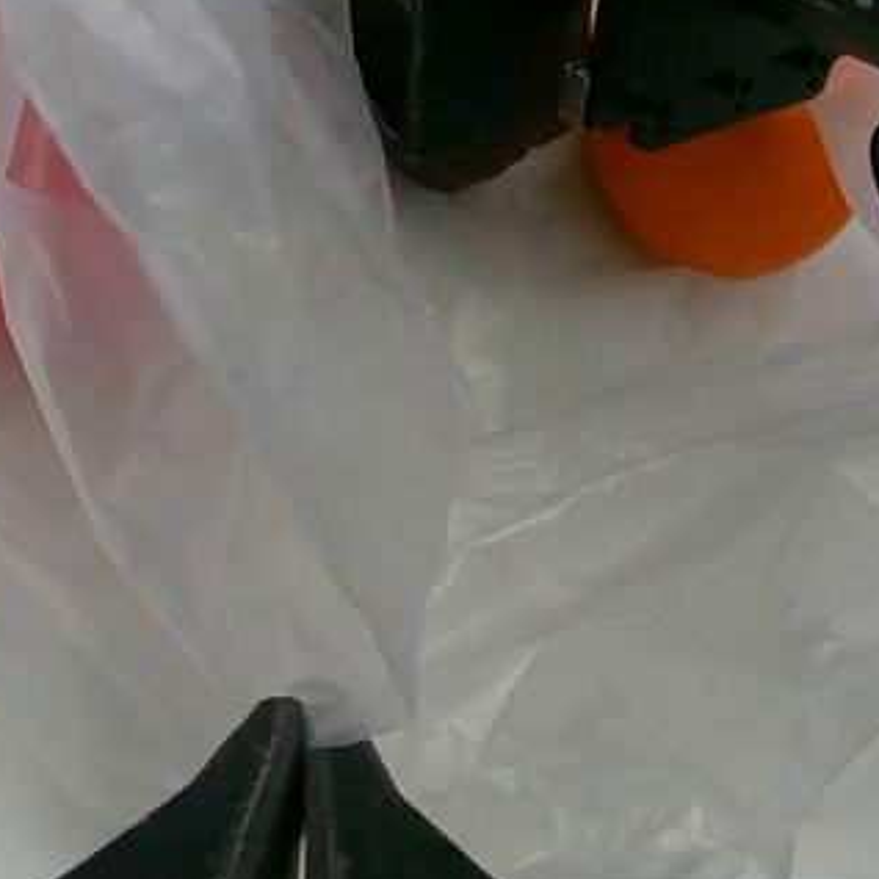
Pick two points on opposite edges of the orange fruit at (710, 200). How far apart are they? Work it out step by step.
Real size ≈ 5.8 cm
Endpoints: (615, 213), (840, 184)
Size in pixels = sqrt((840 - 615)^2 + (213 - 184)^2) = 227 px
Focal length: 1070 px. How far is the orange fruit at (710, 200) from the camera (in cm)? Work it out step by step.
Depth = focal length * real size / size in pixels = 1070 * 5.8 / 227 = 27.3 cm
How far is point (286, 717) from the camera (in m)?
0.134
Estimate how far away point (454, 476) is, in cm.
25.8
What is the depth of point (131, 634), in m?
0.221
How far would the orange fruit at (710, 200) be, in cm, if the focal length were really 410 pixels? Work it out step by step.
Depth = focal length * real size / size in pixels = 410 * 5.8 / 227 = 10.5 cm
